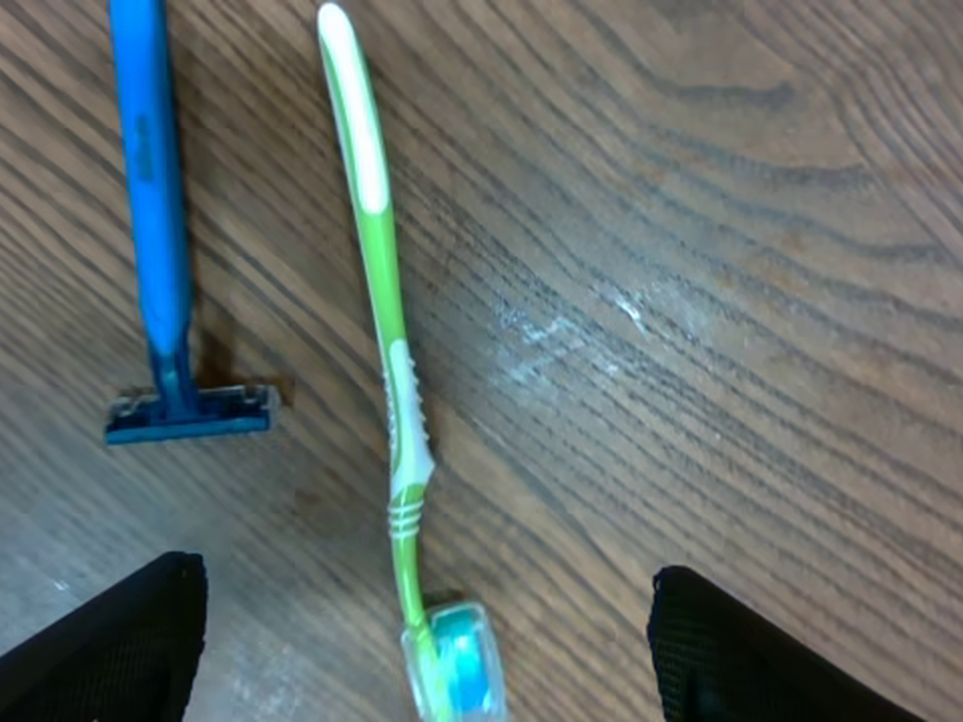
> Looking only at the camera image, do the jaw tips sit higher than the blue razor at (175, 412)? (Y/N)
N.
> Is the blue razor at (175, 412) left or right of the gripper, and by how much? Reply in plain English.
The left/right gap between the gripper fingers and the blue razor at (175, 412) measures 5.9 cm to the left.
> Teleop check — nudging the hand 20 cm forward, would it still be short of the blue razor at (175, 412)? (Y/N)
N.
